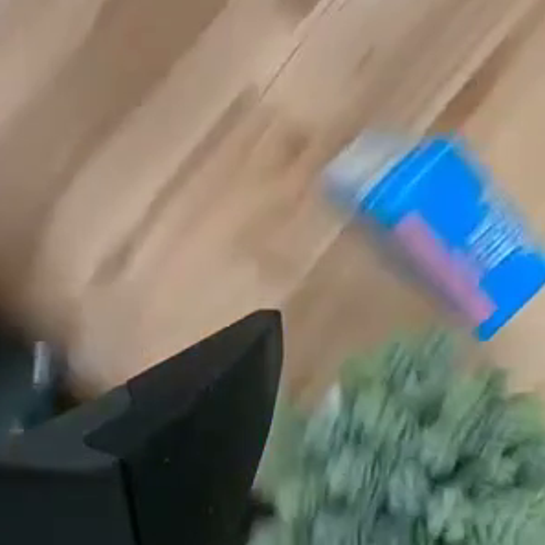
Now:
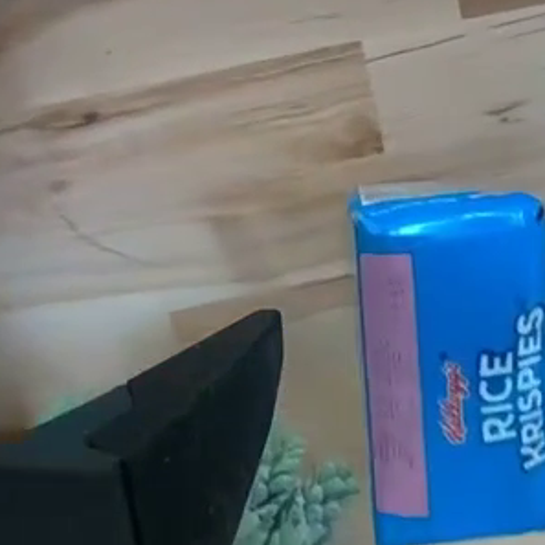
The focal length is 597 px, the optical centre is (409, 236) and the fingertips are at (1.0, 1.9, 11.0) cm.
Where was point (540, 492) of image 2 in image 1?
[537, 264]
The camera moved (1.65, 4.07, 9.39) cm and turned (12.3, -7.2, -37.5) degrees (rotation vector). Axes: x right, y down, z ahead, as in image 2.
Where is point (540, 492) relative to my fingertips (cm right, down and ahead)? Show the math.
In image 1: (537, 264)
Lens distortion: small, but there's too little parallax to triangulate reliably
Estimated depth ≈ 12.8 cm
Right of the camera = (x - centre x) × depth / focal length = (540 - 409) × 12.8 / 597 = 2.8 cm
Down from the camera = (y - centre y) × depth / focal length = (492 - 236) × 12.8 / 597 = 5.5 cm
From the fingertips = (right, down, depth) - fingertips = (2.8, 5.5, 12.8) - (1.0, 1.9, 11.0) = (1.8, 3.6, 1.8) cm
Is that point where the fingertips would close? no
